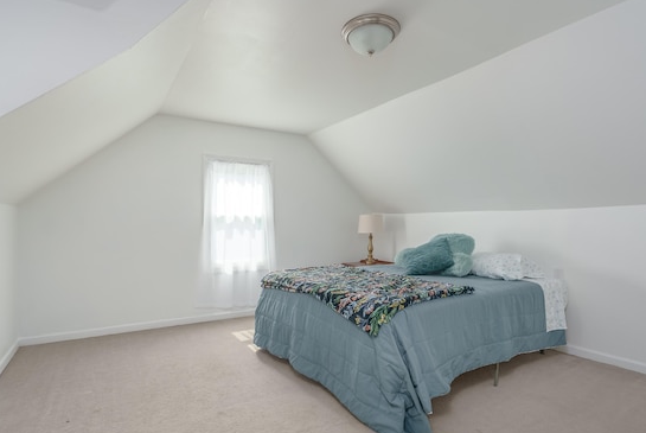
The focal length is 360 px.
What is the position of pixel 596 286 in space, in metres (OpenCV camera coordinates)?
(2.21, 0.57, 2.93)

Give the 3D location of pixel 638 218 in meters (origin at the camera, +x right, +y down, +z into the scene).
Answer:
(2.37, 0.02, 2.75)

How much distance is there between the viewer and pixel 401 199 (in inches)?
183

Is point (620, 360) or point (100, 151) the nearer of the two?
point (620, 360)

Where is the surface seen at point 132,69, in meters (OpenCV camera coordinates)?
(-1.09, -0.83, 2.02)

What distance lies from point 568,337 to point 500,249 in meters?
0.96

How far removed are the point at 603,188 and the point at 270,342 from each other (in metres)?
2.88

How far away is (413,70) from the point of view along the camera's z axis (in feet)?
8.92

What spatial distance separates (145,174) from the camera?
372cm

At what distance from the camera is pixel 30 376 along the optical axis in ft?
8.16

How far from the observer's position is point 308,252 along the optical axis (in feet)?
15.6

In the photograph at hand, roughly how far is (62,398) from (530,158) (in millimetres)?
3870

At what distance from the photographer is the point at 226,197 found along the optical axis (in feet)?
13.6

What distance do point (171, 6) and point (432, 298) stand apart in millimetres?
2113

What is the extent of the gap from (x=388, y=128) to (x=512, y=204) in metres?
1.43

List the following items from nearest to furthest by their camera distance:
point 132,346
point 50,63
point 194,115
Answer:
point 50,63
point 132,346
point 194,115

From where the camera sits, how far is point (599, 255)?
9.65ft

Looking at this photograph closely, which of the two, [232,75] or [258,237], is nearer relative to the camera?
[232,75]

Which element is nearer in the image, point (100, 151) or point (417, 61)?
point (417, 61)

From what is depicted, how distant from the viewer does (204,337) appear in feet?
11.3

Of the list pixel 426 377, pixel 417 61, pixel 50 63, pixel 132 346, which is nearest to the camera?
pixel 50 63

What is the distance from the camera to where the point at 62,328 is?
327 centimetres

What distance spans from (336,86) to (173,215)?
2.22m
